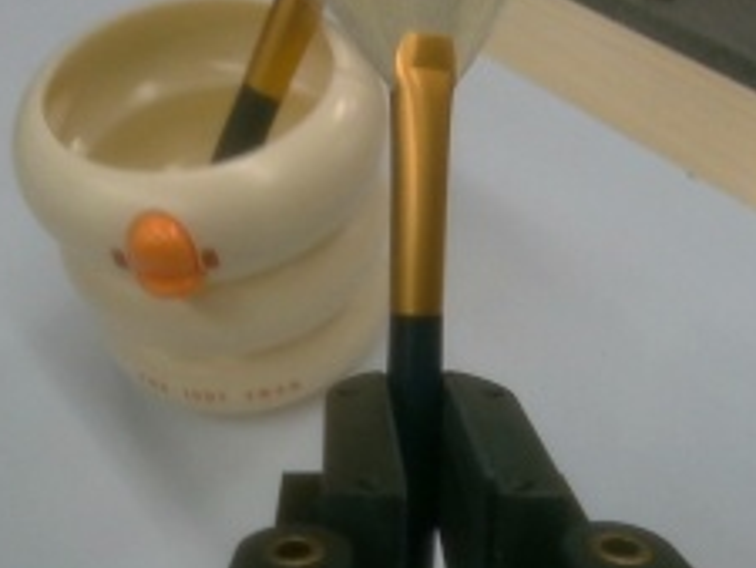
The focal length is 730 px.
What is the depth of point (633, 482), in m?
0.230
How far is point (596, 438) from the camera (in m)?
0.239
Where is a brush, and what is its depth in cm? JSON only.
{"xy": [418, 21], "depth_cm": 8.3}
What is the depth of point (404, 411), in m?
0.090
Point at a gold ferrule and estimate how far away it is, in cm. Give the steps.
Pixel: (421, 95)
Edges: (419, 314), (426, 35)
Span in pixels = sqrt((426 - 419)**2 + (314 - 35)**2) = 279 px
Real span ~ 3.1 cm
Depth = focal length * real span / span in pixels = 730 * 3.1 / 279 = 8.1 cm
